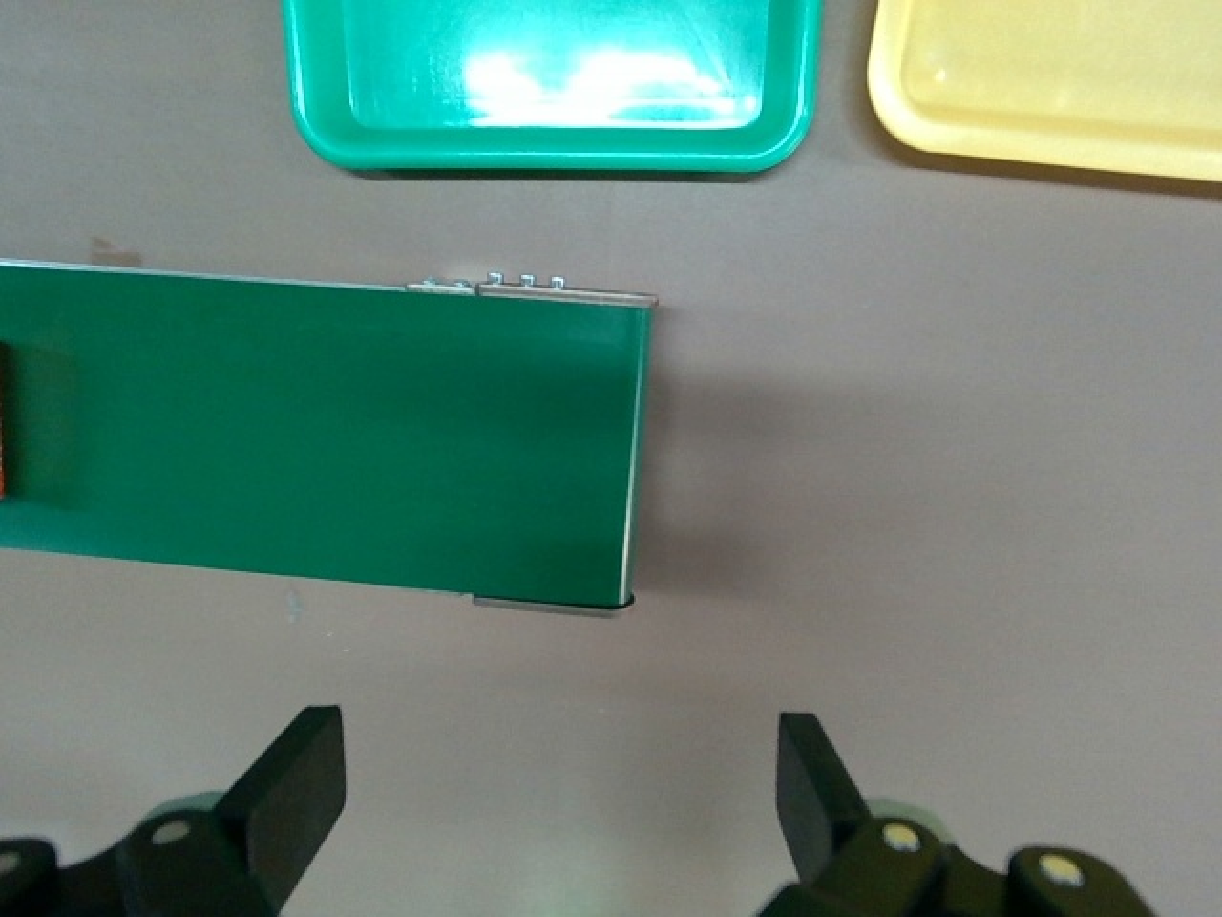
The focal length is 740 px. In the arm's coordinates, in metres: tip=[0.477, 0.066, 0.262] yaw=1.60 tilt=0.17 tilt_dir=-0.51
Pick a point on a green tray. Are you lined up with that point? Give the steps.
Green tray: at (401, 85)
Spot straight below the gripper: (625, 478)
Offset right in the picture ≈ -0.116 m
Offset up in the picture ≈ 0.191 m
Picture right, in the arm's axes = (cos(yaw), sin(yaw)) = (cos(1.60), sin(1.60)) = (-0.029, 1.000)
Picture up, in the arm's axes = (-sin(yaw), cos(yaw)) = (-1.000, -0.029)
Move = offset right × picture right + offset up × picture up = -0.116 × (-0.029, 1.000) + 0.191 × (-1.000, -0.029) = (-0.188, -0.122) m
New position = tip + move = (0.477, 0.066) + (-0.188, -0.122) = (0.289, -0.056) m
Distance to move = √((-0.188)² + (-0.122)²) = 0.224 m
Lined up (within 0.02 m)? 0.224 ≥ 0.02, so no
